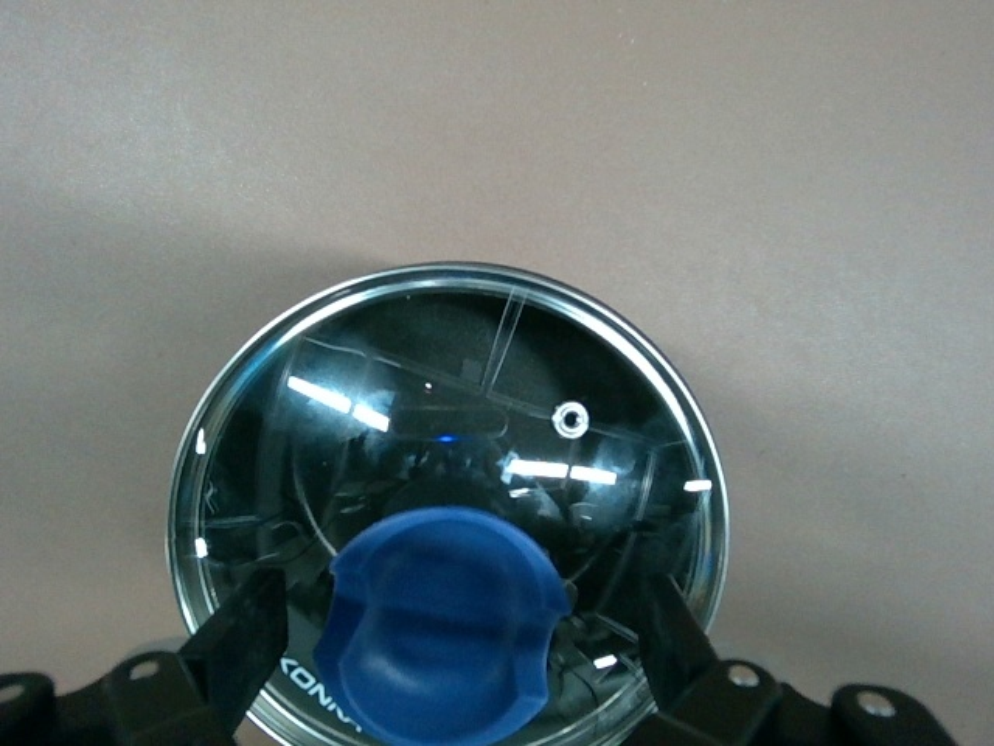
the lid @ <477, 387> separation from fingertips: 3.1 inches
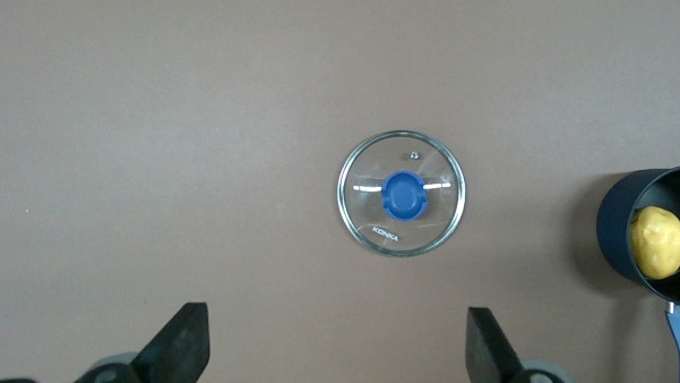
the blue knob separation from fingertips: 15.5 inches
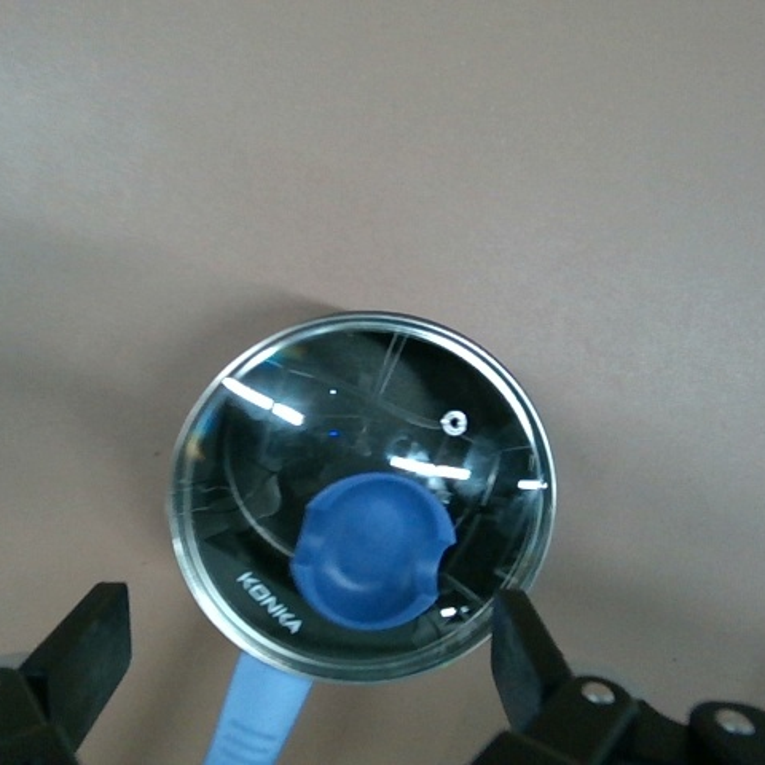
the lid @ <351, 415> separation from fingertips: 6.4 inches
